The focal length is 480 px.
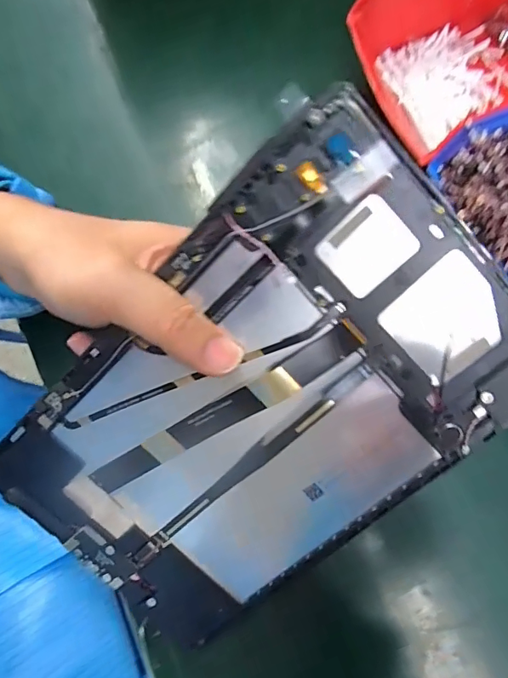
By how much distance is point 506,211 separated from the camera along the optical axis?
0.28m

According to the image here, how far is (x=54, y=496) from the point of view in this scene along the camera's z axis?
242 mm

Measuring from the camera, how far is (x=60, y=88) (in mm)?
393

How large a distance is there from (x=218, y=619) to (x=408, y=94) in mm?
377

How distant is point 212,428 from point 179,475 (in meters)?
0.03

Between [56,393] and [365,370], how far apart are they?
0.464 feet

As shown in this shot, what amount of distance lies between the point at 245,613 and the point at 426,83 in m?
0.38

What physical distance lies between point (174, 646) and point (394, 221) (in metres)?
0.29

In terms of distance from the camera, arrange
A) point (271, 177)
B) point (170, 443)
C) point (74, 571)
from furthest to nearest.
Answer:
1. point (74, 571)
2. point (170, 443)
3. point (271, 177)

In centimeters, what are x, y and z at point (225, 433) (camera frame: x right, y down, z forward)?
(-1.3, 4.4, 22.1)

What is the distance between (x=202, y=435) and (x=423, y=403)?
10.2 centimetres

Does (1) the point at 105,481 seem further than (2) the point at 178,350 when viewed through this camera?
Yes

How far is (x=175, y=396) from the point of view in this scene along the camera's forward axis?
0.728 feet

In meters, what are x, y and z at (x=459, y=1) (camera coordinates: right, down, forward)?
(0.148, -0.240, 0.358)

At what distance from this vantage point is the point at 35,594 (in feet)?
1.02

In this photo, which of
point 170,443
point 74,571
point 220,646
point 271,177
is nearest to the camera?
point 271,177

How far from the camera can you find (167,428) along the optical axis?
0.742 ft

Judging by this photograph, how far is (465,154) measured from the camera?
0.28 m

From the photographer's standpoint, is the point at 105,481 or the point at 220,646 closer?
the point at 105,481

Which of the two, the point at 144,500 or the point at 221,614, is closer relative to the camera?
the point at 144,500

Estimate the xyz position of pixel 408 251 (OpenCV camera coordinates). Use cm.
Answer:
(6.2, -3.5, 19.4)

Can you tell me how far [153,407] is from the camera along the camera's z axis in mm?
225

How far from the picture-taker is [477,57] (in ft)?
1.16
